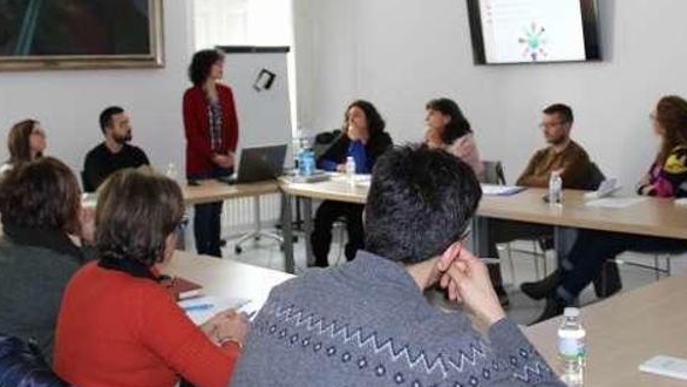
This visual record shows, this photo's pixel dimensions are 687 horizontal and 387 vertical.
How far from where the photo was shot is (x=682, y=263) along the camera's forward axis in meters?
7.02

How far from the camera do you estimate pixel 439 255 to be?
1747 millimetres

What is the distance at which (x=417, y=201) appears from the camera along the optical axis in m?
1.73

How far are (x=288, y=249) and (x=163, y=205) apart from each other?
4.40 meters

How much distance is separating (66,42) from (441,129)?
112 inches

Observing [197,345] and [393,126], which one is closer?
[197,345]

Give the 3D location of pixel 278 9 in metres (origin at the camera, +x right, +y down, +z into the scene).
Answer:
(-0.58, -1.64, 9.04)

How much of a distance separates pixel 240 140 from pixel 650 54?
3.25m

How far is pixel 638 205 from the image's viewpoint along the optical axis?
530cm

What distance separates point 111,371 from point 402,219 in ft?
3.22

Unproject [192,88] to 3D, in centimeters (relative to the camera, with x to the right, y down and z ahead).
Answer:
(-107, -75, 725)

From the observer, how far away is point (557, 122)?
611cm

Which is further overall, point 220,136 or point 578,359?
point 220,136

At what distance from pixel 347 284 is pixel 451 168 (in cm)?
29

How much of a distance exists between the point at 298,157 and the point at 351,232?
3.17ft

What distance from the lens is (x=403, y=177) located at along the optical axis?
68.7 inches

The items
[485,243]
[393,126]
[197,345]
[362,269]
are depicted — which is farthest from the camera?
[393,126]

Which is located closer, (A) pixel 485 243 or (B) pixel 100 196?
(B) pixel 100 196

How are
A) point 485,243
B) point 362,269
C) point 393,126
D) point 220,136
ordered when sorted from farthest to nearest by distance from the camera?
point 393,126 → point 220,136 → point 485,243 → point 362,269

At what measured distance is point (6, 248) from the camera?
2.96 meters

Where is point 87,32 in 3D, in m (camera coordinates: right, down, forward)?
(-1.85, -1.17, 7.44)

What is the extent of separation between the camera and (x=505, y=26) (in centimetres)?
769

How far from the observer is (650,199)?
5492mm
